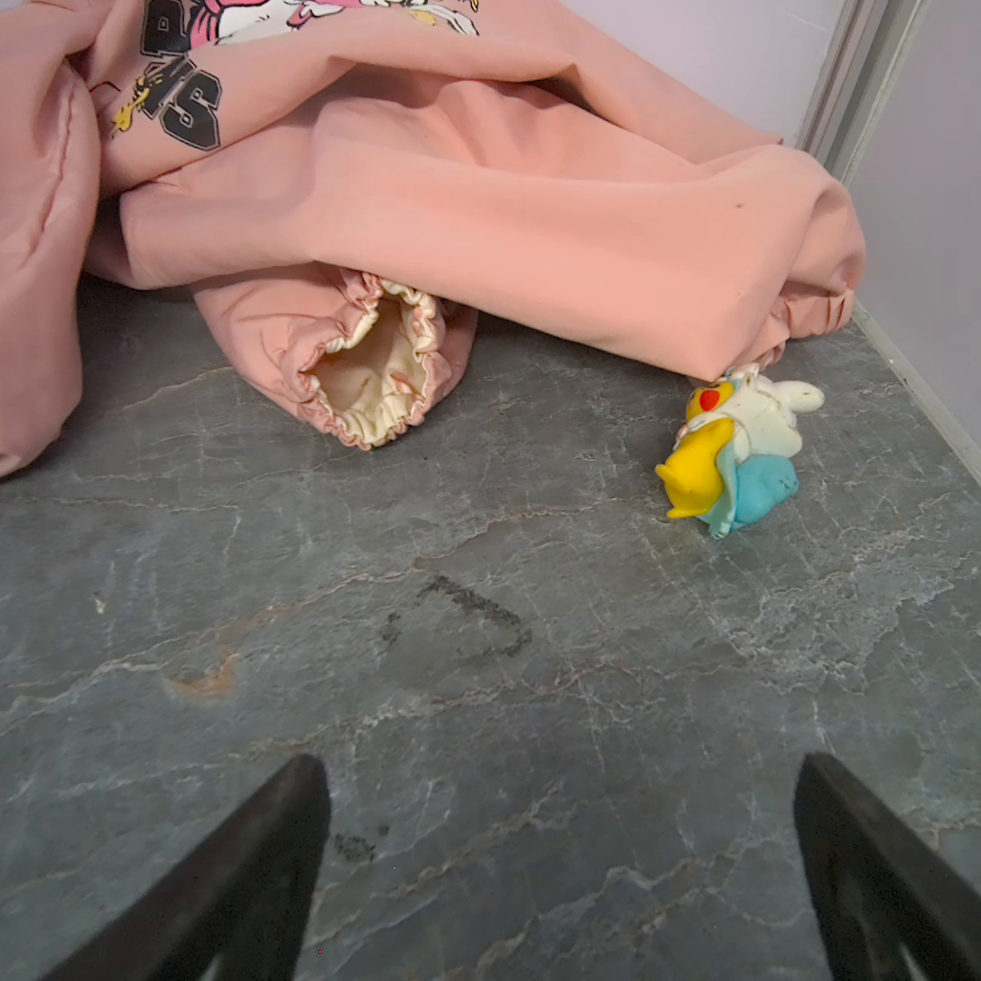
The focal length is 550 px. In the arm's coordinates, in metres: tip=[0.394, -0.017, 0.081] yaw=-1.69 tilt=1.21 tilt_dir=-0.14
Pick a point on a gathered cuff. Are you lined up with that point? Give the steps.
Gathered cuff: pixel (374, 374)
Where the gripper would land if lowered vertically: (540, 866)
Gap right in the image ≈ -0.069 m
Gap up in the image ≈ 0.151 m
Image right, in the arm's axes = (cos(yaw), sin(yaw)) = (cos(-1.69), sin(-1.69)) = (-0.119, -0.993)
Image up, in the arm's axes = (-sin(yaw), cos(yaw)) = (0.993, -0.119)
Move = gap right * image right + gap up * image up = -0.069 * (-0.119, -0.993) + 0.151 * (0.993, -0.119) = (0.158, 0.051) m
Target = tip + move = (0.394, -0.017) + (0.158, 0.051) = (0.552, 0.034) m
Length of the move = sqrt(0.158^2 + 0.051^2) = 0.166 m
Lined up (within 0.02 m)? 0.166 >= 0.02, so no
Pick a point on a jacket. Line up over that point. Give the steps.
Jacket: pixel (489, 194)
Where the gripper would land if lowered vertically: (540, 866)
Gap right in the image ≈ -0.024 m
Gap up in the image ≈ 0.184 m
Image right, in the arm's axes = (cos(yaw), sin(yaw)) = (cos(-1.69), sin(-1.69)) = (-0.119, -0.993)
Image up, in the arm's axes = (-sin(yaw), cos(yaw)) = (0.993, -0.119)
Move = gap right * image right + gap up * image up = -0.024 * (-0.119, -0.993) + 0.184 * (0.993, -0.119) = (0.186, 0.002) m
Target = tip + move = (0.394, -0.017) + (0.186, 0.002) = (0.580, -0.015) m
Length of the move = sqrt(0.186^2 + 0.002^2) = 0.186 m
Lined up before moving (within 0.02 m)? 0.186 >= 0.02, so no
